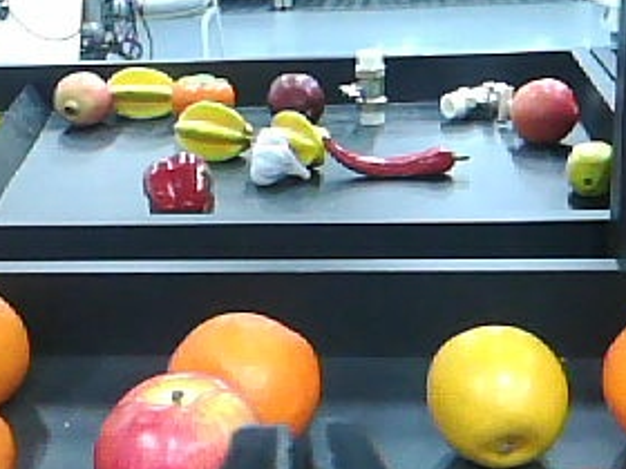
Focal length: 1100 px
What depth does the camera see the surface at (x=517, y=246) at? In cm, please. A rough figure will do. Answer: About 90 centimetres
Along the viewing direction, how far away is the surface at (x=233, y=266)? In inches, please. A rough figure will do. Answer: About 32 inches
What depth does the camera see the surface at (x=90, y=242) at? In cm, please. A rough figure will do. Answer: About 93 centimetres
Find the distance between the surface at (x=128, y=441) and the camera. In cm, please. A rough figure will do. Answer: About 58 centimetres
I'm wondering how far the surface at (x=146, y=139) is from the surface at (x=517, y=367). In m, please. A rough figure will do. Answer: About 0.90 metres
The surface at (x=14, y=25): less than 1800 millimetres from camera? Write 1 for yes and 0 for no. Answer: 0
